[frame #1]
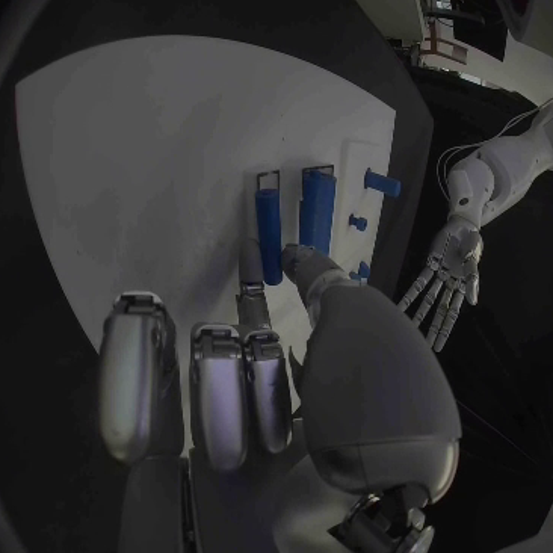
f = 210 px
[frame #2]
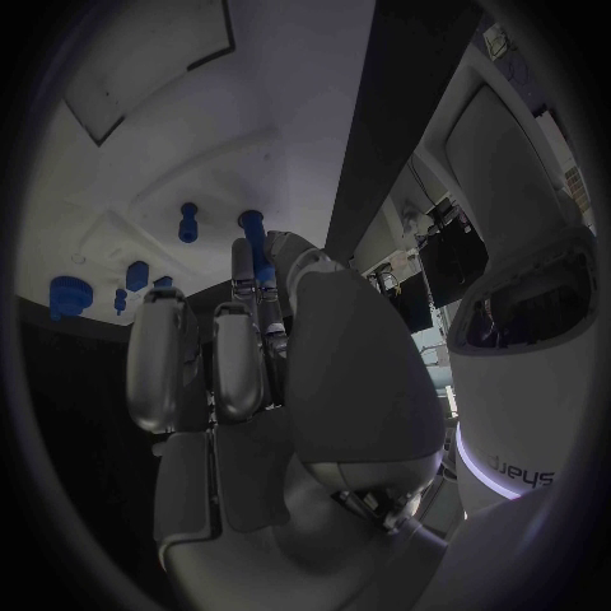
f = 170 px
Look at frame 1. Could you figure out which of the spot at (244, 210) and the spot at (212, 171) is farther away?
The spot at (244, 210).
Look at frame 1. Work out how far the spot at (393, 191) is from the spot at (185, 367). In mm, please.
Approximately 250mm.
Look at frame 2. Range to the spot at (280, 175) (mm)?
Approximately 109mm.
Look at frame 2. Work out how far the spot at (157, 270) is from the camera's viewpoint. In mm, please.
Approximately 140mm.
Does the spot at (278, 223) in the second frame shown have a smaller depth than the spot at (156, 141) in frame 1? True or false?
False.
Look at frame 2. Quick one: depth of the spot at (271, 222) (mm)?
Approximately 152mm.
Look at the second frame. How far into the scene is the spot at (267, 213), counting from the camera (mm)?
Approximately 140mm.
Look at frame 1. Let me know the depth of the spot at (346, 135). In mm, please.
Approximately 184mm.
